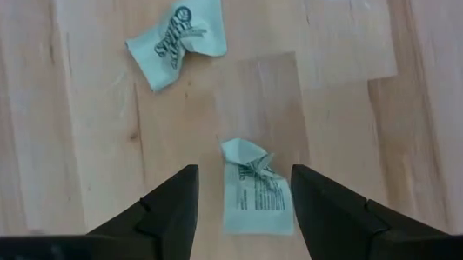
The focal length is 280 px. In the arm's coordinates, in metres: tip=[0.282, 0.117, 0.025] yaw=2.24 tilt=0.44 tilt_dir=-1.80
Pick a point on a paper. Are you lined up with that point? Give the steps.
Paper: pixel (258, 197)
Where the gripper would land: (265, 167)
Gap right in the image ≈ -0.003 m
Gap up in the image ≈ -0.015 m
Image right, in the arm's axes = (cos(yaw), sin(yaw)) = (cos(2.24), sin(2.24)) = (-0.620, 0.784)
Image up, in the arm's axes = (-sin(yaw), cos(yaw)) = (-0.784, -0.620)
Move = gap right * image right + gap up * image up = -0.003 * (-0.620, 0.784) + (-0.015) * (-0.784, -0.620) = (0.014, 0.007) m
New position = tip + move = (0.282, 0.117) + (0.014, 0.007) = (0.296, 0.124) m
Distance to move = sqrt(0.014^2 + 0.007^2) = 0.016 m
Lined up (within 0.02 m)? 0.016 < 0.02, so yes
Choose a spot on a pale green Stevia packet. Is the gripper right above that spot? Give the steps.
Pale green Stevia packet: pixel (188, 31)
Where the gripper would land: (265, 167)
Gap right in the image ≈ -0.039 m
Gap up in the image ≈ 0.069 m
Image right, in the arm's axes = (cos(yaw), sin(yaw)) = (cos(2.24), sin(2.24)) = (-0.620, 0.784)
Image up, in the arm's axes = (-sin(yaw), cos(yaw)) = (-0.784, -0.620)
Move = gap right * image right + gap up * image up = -0.039 * (-0.620, 0.784) + 0.069 * (-0.784, -0.620) = (-0.030, -0.073) m
New position = tip + move = (0.282, 0.117) + (-0.030, -0.073) = (0.252, 0.044) m
Distance to move = sqrt((-0.030)^2 + (-0.073)^2) = 0.079 m
Lined up (within 0.02 m)? 0.079 >= 0.02, so no
